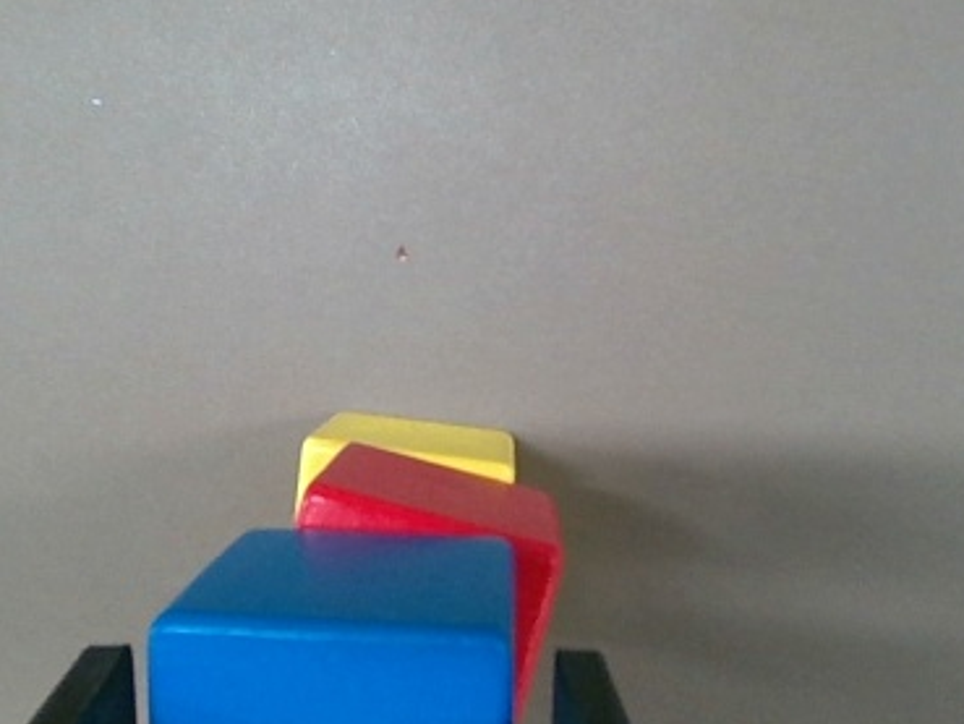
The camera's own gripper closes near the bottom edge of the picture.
### Which horizontal and vertical shift centers the end effector on the yellow block at <479, 450>, in cm?
Right: 2.7 cm and up: 1.9 cm.

### Gripper needs to face the red block at <380, 495>. What's the shift across and up/down, in cm?
Right: 0.4 cm and up: 2.8 cm.

### Teleop check: in the wrist view, should I jog up or down to line up with the bright blue matte cube, and how far, in cm?
Up: 1.9 cm.

### Determine the axial distance between the fingertips and the yellow block at <479, 450>. Measure in cm.
Roughly 9.1 cm.

### How far must the end effector move forward until its tips are level with the red block at <380, 495>, in cm?
Roughly 2.3 cm.

